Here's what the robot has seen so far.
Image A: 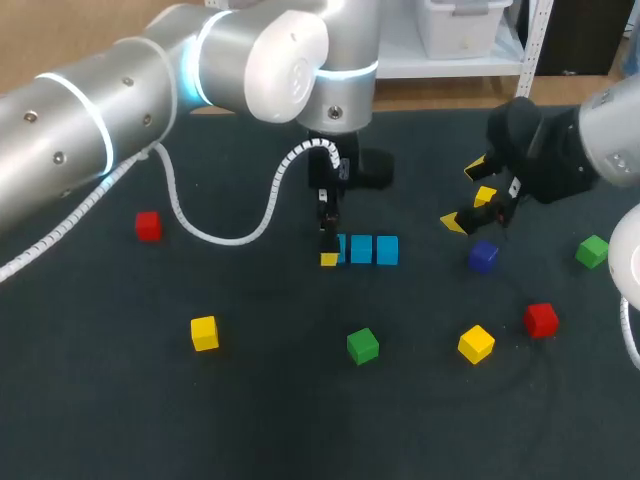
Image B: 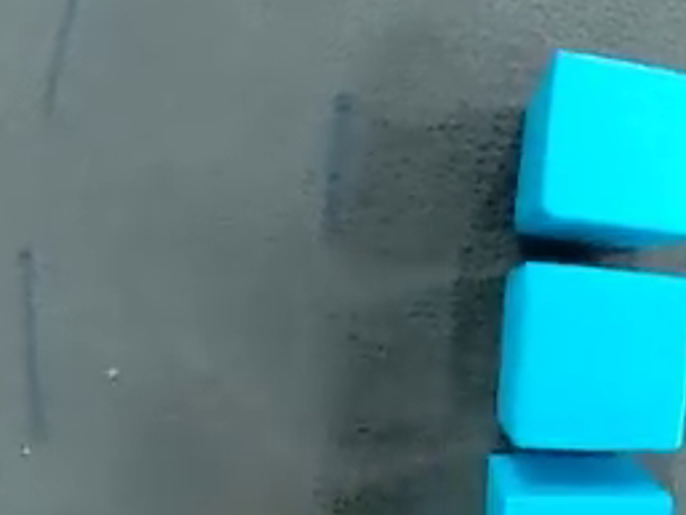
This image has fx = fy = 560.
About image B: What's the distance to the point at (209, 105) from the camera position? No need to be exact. Close to 5 inches.
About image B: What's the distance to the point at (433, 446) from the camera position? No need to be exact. Depth: 4 inches.
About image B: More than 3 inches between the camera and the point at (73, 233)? yep
